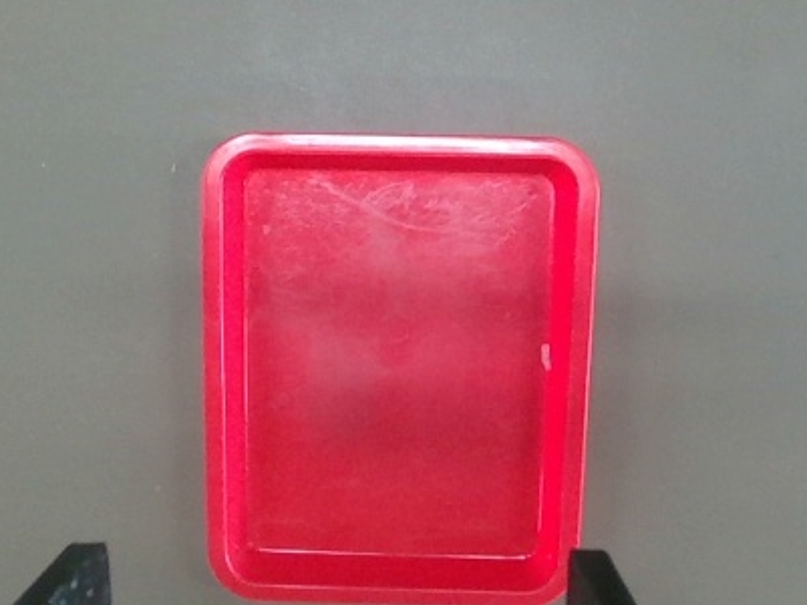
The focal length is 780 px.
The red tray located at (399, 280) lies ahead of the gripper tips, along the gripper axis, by 39.8 cm.
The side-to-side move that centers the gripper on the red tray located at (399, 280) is 1.6 cm to the right.
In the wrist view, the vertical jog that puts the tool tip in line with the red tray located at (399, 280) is 1.5 cm up.
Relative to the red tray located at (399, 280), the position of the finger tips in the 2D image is lower.
